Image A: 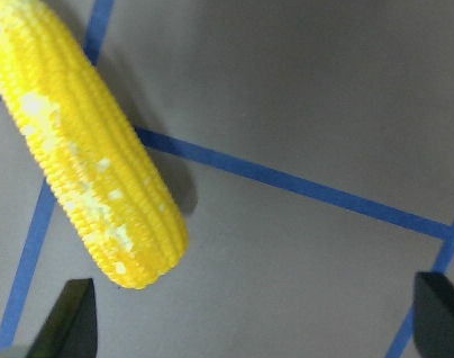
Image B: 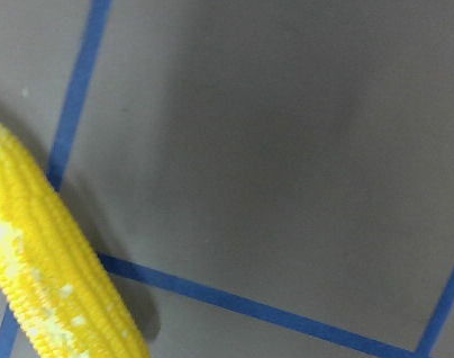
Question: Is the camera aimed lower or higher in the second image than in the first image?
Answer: Higher

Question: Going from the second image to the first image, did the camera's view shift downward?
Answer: Yes

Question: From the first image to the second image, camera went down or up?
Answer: Up

